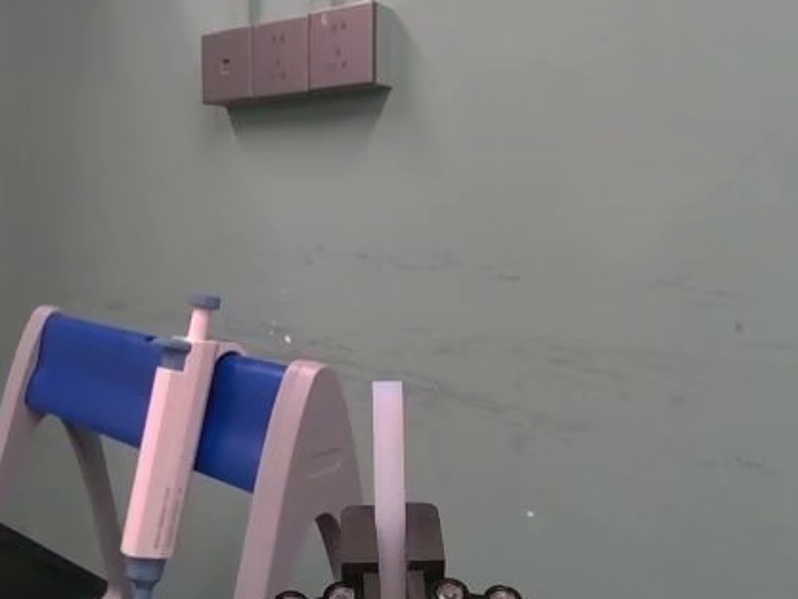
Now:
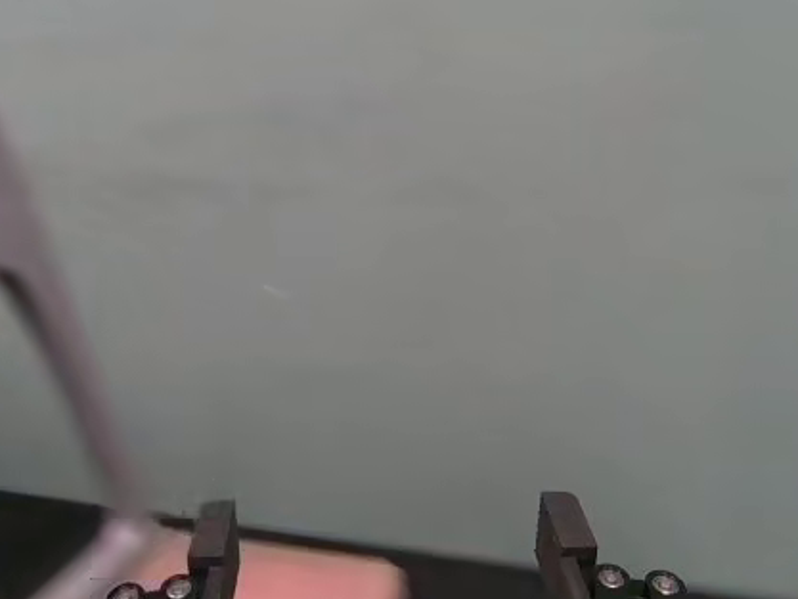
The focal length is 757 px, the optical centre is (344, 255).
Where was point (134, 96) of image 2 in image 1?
[426, 311]
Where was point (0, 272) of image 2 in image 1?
[323, 518]
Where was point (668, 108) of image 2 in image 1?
out of view
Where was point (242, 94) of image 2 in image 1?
[525, 327]
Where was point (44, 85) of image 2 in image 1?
[349, 288]
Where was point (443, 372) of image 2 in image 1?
out of view
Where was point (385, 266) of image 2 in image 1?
[650, 521]
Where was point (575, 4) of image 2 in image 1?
out of view
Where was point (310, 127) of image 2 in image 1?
[589, 369]
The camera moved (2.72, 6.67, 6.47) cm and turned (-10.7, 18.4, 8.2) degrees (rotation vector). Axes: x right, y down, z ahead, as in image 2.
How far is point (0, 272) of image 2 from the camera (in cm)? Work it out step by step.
Match in image 1: (323, 518)
Lens distortion: small
With the camera's turn undone = (323, 518) rotated by (10.7, -18.4, -8.2) degrees = (105, 395)
Shift in y = 395 - 272 = 123 px
Pixels from centre = 395 - 255 = 140 px
Depth = (focal length * move down - pixels from centre * move ahead) / shift = (757 * 6.67 - 140 * 6.47) / 123 = (5049.19 - 905.8) / 123 = 4143.39 / 123 = 33.7 cm
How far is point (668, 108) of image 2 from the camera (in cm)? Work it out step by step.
Match in image 1: out of view, so can't triangulate
Depth by eye ~ 57.2 cm
